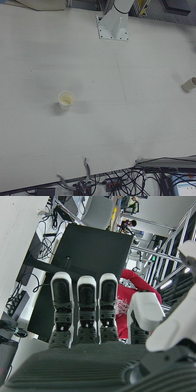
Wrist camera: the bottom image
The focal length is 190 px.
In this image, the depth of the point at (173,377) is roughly 8.4 centimeters.
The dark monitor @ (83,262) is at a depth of 81.7 centimeters.
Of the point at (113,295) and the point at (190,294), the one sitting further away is the point at (113,295).
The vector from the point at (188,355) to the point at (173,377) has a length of 1.6 centimeters.
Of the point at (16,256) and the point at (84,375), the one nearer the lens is the point at (84,375).
